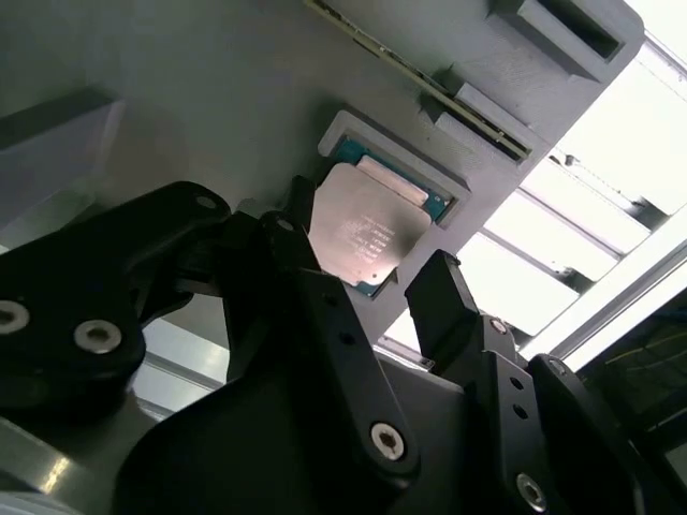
> Say the depth of pixel (308, 251).
I'd estimate 106 mm.
> Pixel (201, 144) is how far from the camera?
Depth: 161 mm.
> camera to pixel (325, 365) distance pls
I'd estimate 70 mm.
> What's the depth of pixel (383, 140) in this frame?
Roughly 147 mm from the viewpoint.
> If I drew a straight line from pixel (390, 142) to pixel (240, 170), how long would it be?
Around 59 mm.
